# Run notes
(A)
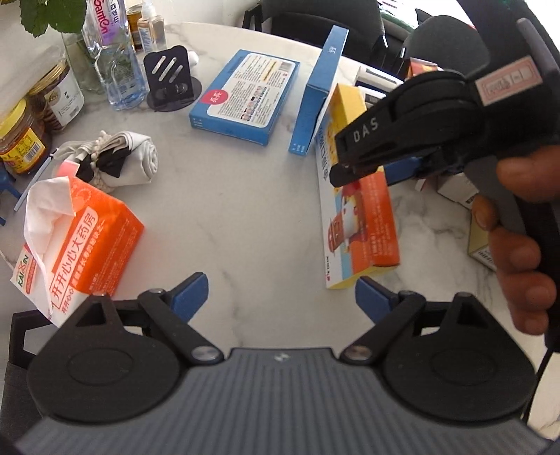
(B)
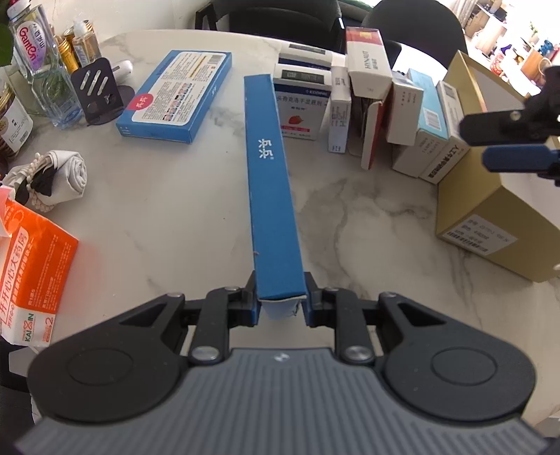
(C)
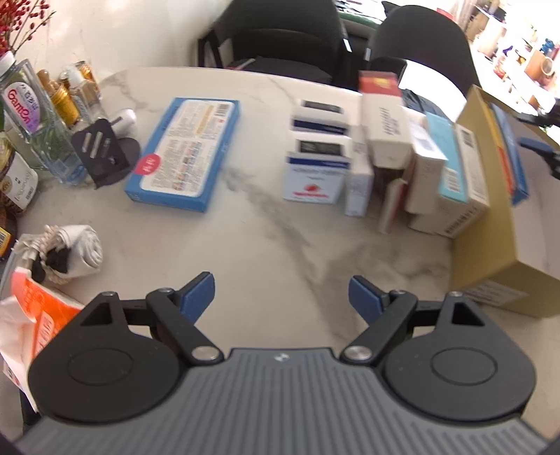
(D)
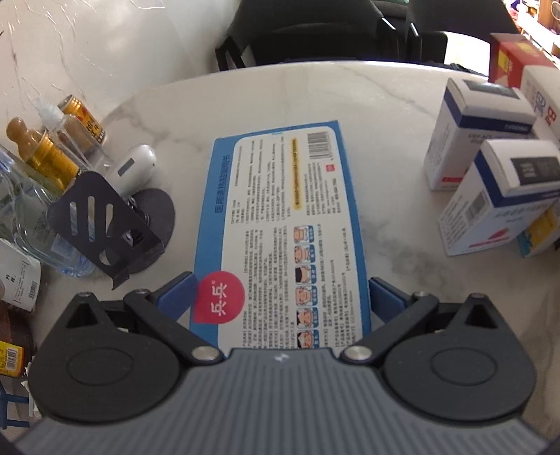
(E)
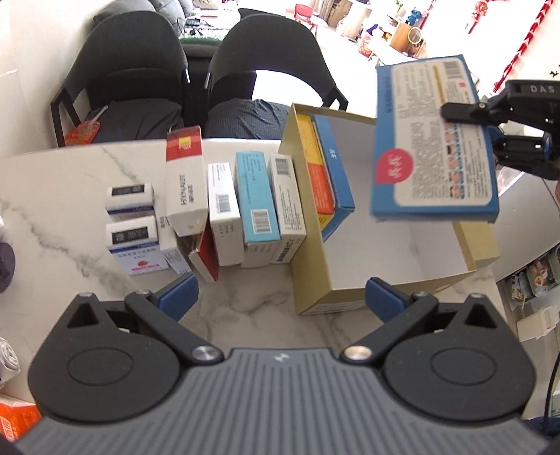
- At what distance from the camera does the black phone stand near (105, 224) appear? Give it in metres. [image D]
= 0.151
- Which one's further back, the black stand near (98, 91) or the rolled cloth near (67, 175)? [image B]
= black stand
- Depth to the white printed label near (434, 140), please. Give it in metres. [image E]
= 0.176
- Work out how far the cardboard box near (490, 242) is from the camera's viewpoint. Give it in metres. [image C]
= 0.197
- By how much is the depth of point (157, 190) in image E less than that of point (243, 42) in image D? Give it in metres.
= 0.348
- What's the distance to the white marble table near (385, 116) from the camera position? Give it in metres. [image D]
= 0.218
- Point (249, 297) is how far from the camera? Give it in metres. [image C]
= 0.246
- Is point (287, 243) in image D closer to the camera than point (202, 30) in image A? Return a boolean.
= true
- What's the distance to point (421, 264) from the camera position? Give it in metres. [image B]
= 0.247
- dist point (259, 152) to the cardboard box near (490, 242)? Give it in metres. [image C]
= 0.290
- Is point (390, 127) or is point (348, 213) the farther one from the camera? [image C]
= point (348, 213)
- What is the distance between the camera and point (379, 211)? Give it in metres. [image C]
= 0.295
